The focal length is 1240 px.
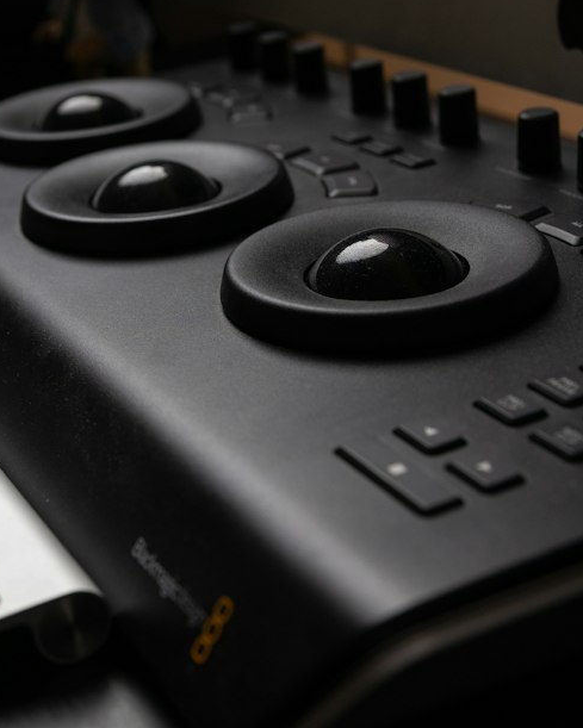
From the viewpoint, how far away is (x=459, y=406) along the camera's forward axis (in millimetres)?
317

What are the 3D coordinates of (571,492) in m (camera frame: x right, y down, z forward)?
(0.06, 0.03, 0.28)

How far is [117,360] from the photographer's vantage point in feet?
1.18

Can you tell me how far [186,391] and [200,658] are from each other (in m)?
0.08

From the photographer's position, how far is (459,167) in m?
0.50

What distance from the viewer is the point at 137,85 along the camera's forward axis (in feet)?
2.00

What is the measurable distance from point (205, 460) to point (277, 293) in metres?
0.07

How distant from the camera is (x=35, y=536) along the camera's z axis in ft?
1.09

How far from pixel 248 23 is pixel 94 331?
36cm

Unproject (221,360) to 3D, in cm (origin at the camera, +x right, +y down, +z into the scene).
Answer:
(-2, 0, 35)

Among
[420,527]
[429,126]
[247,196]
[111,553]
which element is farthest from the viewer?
[429,126]

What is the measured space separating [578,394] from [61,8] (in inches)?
25.3

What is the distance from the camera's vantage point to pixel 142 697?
0.32 meters

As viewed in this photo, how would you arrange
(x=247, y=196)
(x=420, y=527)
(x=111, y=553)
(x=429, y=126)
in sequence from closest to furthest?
1. (x=420, y=527)
2. (x=111, y=553)
3. (x=247, y=196)
4. (x=429, y=126)

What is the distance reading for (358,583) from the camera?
258 mm

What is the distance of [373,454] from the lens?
30 cm

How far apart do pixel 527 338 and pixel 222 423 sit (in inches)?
3.6

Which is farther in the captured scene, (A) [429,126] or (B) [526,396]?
(A) [429,126]

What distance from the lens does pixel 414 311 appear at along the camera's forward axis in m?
0.34

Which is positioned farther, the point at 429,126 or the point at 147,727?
the point at 429,126

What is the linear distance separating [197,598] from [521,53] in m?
0.34

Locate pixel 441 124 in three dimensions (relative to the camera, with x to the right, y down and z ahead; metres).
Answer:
(0.06, -0.10, 0.53)
